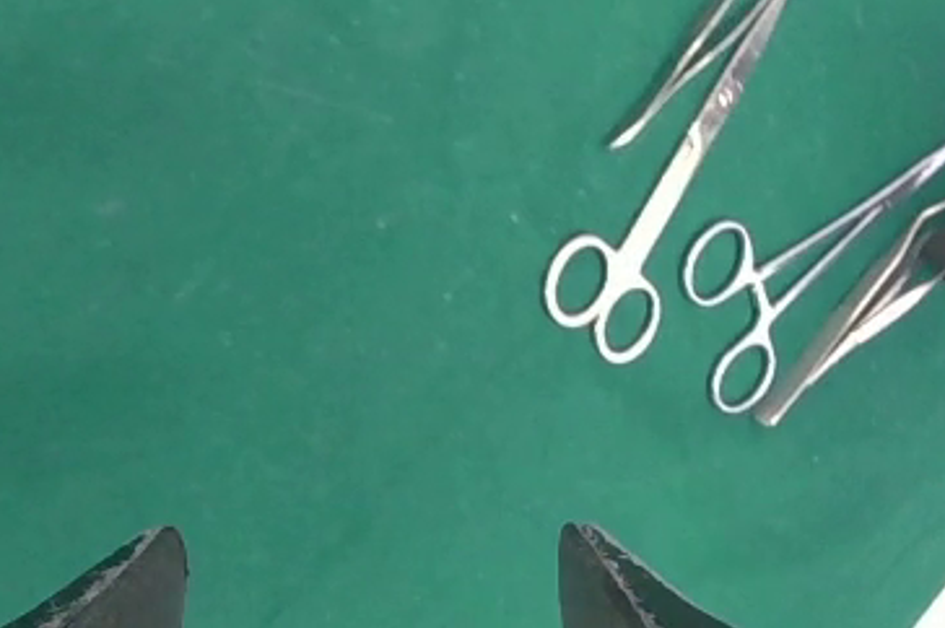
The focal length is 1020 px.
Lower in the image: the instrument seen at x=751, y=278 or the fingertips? the fingertips
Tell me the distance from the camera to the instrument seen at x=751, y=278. 35.2 cm
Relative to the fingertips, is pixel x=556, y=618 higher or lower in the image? lower
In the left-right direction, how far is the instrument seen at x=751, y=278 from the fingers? 12.1 cm to the right
